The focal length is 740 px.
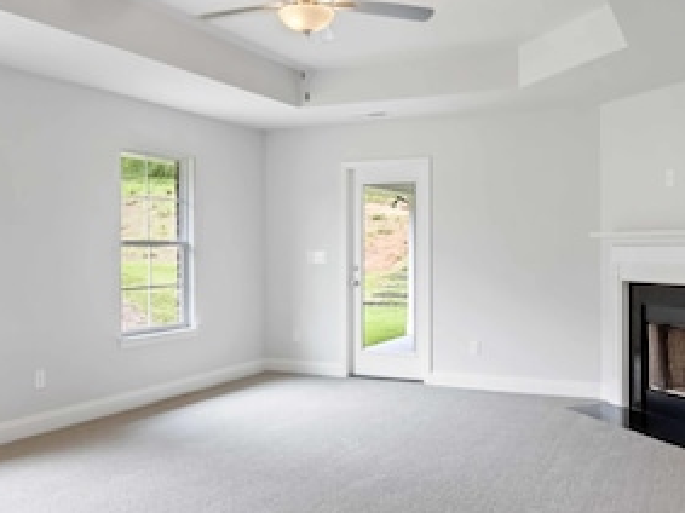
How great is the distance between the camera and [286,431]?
504cm

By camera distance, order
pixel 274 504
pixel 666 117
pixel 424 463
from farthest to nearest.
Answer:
1. pixel 666 117
2. pixel 424 463
3. pixel 274 504

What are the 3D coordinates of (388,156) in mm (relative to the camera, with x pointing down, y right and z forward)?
(-932, 434, 6970)

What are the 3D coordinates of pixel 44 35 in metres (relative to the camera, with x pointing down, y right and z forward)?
(-1.22, -1.65, 4.20)

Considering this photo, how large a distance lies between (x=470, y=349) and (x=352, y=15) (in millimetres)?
3168

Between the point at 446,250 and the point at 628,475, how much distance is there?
3.06 metres

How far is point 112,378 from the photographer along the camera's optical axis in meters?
5.76

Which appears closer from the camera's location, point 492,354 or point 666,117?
point 666,117

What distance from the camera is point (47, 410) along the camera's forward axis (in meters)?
5.22

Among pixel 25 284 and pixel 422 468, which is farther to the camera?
pixel 25 284

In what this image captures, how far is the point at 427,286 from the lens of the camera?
268 inches

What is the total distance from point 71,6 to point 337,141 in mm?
3383

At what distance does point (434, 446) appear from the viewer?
15.3 ft

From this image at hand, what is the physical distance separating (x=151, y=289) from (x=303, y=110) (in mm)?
1997

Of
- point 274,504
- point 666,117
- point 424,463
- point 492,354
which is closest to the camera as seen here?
point 274,504

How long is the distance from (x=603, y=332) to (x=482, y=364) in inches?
43.2

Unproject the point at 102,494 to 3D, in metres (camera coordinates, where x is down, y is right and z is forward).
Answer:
(1.22, -1.22, 3.80)

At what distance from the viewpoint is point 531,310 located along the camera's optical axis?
248 inches

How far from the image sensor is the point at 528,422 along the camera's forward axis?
5.23m

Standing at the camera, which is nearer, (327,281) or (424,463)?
(424,463)

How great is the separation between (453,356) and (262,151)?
281cm

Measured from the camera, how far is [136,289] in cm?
613

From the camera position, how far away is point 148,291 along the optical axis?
20.5 ft
